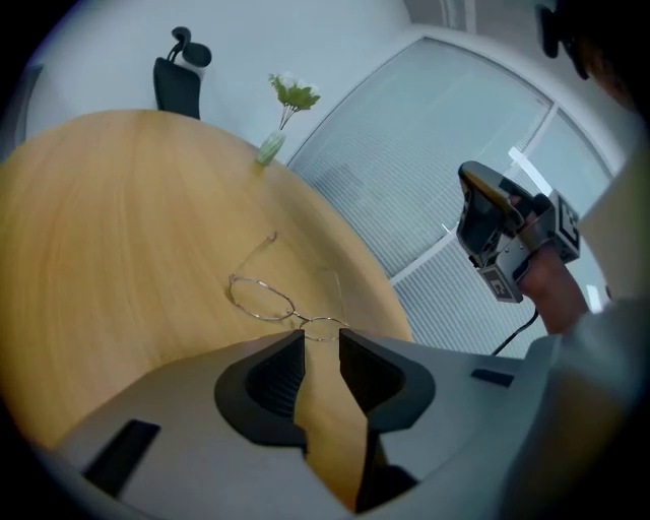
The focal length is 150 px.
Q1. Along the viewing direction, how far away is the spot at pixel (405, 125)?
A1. 0.640 metres from the camera.

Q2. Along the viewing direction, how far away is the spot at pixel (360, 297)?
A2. 0.320 metres from the camera.

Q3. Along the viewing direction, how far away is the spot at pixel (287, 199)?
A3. 0.389 metres from the camera.

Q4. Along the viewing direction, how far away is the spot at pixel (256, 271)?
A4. 0.164 metres from the camera.

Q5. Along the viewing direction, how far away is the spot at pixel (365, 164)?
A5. 0.778 metres from the camera.

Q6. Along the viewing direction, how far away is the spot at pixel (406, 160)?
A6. 0.663 metres from the camera.

